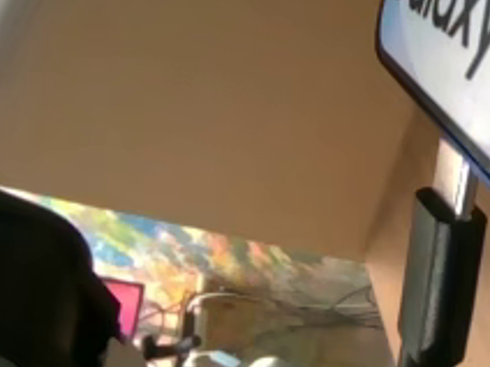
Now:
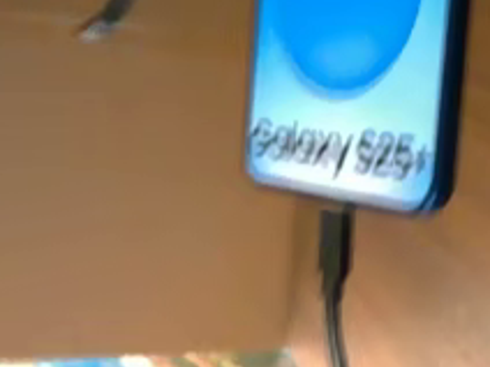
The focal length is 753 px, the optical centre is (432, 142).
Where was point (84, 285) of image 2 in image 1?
[183, 150]
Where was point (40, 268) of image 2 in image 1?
[145, 123]
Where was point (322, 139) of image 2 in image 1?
moved
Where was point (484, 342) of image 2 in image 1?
out of view
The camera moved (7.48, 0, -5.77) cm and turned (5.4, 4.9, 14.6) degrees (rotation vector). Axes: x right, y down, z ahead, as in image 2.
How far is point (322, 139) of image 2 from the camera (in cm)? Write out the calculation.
Match in image 1: it moved, so can't triangulate
Depth ≈ 19.7 cm
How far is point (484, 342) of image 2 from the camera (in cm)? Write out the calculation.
Match in image 1: out of view, so can't triangulate
Depth ≈ 47.6 cm
